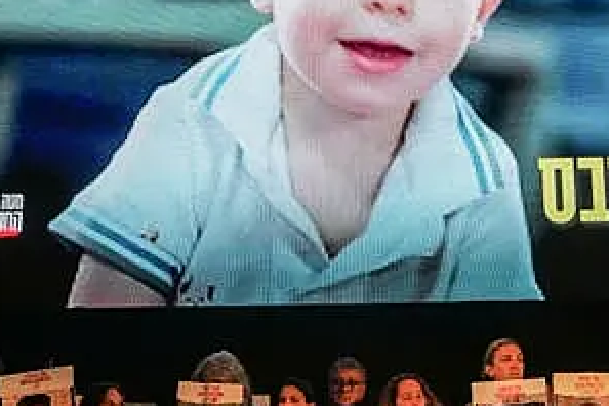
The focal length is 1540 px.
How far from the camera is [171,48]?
4.95 m

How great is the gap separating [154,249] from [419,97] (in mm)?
961

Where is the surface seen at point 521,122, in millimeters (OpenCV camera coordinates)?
(686, -256, 4823)

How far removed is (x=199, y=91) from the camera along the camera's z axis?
4.93 meters

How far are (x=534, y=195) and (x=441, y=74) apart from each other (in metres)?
0.49

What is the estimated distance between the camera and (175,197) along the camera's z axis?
190 inches

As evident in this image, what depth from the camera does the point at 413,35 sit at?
485 cm

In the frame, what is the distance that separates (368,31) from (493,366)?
1.13 metres

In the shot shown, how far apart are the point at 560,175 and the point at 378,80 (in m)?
0.65

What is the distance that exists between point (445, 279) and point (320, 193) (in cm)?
48

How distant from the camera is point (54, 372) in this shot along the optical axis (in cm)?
449

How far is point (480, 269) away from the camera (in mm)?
4694

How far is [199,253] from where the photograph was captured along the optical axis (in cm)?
476

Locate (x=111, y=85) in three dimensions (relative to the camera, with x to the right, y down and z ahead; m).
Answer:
(-0.61, -0.37, 4.94)

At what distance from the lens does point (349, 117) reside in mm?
4890

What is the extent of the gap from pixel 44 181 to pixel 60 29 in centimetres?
50

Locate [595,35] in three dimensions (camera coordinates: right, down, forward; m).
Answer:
(0.93, -0.53, 4.88)

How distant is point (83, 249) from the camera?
4.80 meters
